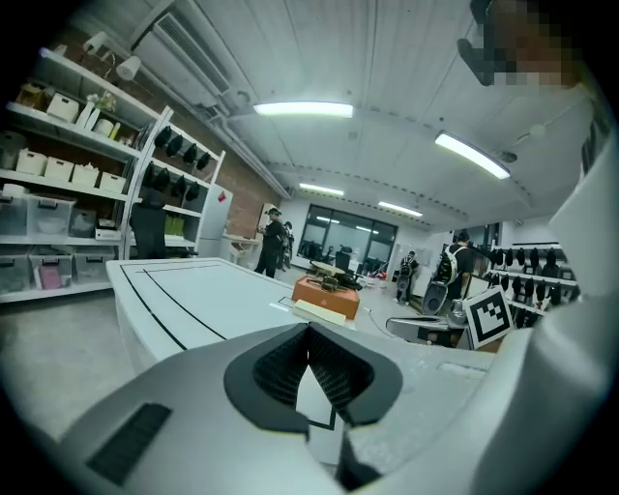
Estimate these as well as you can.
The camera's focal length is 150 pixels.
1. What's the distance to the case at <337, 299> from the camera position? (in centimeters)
50.2 cm
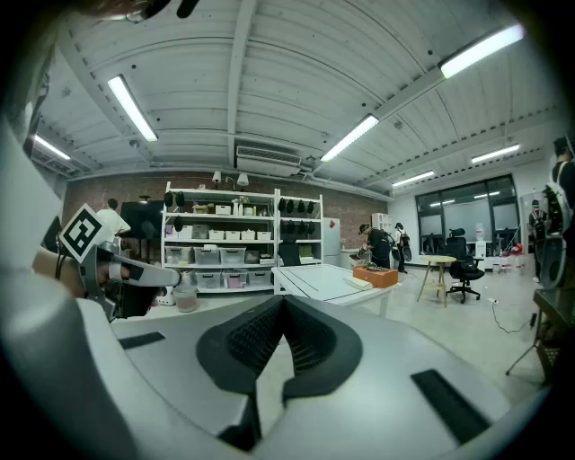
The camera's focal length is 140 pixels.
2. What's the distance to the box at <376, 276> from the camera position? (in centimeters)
63.5 cm
